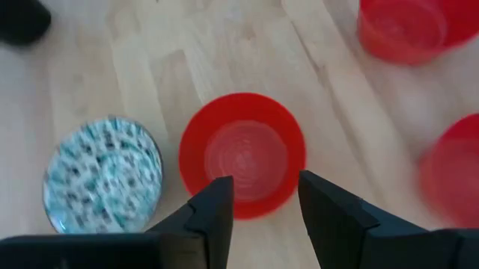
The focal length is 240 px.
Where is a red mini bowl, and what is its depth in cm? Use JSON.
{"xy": [242, 155], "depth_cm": 27.3}
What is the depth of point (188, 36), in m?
0.324
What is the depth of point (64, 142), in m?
0.241
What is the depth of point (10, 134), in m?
0.328
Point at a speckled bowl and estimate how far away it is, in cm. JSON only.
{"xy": [102, 174], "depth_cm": 26.7}
